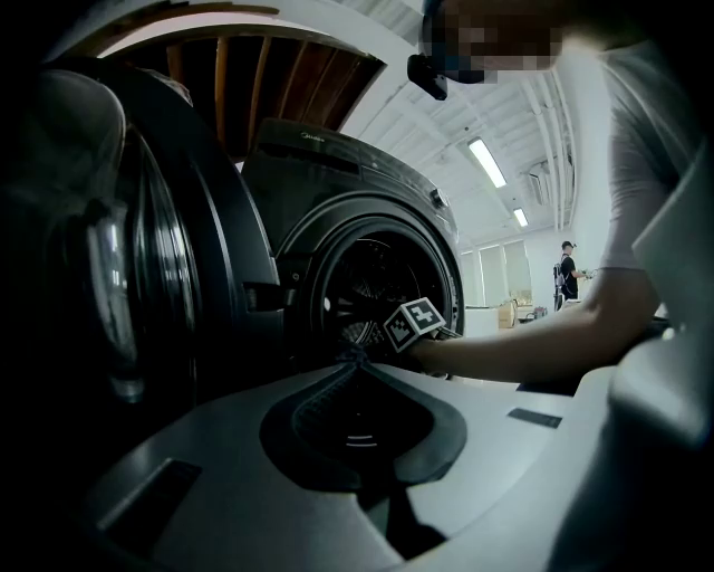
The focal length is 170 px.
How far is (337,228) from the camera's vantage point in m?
0.266

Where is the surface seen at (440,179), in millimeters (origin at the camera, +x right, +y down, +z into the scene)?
(1522, -1810, 2502)

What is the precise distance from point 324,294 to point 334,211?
0.135m

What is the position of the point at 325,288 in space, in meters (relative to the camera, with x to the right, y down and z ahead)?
(-0.041, 0.010, 0.246)

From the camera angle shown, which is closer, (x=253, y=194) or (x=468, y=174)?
(x=253, y=194)

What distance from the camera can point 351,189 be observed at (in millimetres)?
280

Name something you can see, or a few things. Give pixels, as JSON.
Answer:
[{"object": "person", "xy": [568, 274]}]

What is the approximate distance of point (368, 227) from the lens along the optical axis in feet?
0.981

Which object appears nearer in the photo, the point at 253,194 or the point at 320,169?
the point at 253,194

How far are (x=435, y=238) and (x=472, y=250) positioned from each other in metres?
6.376

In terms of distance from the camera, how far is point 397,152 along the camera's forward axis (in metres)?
2.044

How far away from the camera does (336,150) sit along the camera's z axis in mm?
279

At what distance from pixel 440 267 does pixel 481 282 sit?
19.927ft

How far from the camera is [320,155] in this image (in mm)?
261

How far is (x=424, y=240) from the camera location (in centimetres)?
38.2

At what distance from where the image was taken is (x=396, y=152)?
2044 millimetres

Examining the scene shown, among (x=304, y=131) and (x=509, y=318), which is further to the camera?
(x=509, y=318)

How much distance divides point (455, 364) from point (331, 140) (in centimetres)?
46.4
